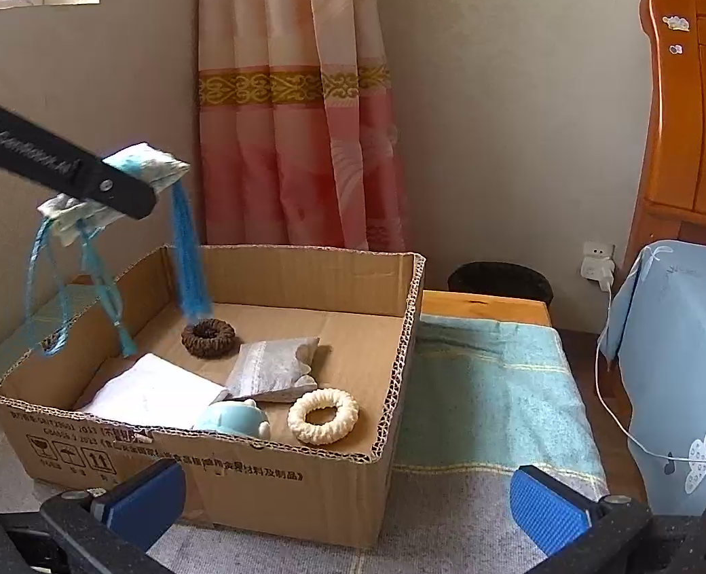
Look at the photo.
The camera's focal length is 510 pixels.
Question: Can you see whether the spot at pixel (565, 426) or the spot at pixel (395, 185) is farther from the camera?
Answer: The spot at pixel (395, 185)

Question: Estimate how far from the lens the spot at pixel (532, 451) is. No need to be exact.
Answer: Approx. 307 mm

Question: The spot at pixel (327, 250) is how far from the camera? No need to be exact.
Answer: Approx. 438 mm

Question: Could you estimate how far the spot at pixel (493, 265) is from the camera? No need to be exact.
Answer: Approx. 1251 mm

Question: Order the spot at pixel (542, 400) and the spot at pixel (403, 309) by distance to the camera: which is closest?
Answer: The spot at pixel (542, 400)

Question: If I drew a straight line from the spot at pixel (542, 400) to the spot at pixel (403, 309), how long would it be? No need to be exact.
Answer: Approx. 149 mm

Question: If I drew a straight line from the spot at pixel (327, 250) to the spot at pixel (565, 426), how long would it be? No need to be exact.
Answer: Approx. 242 mm

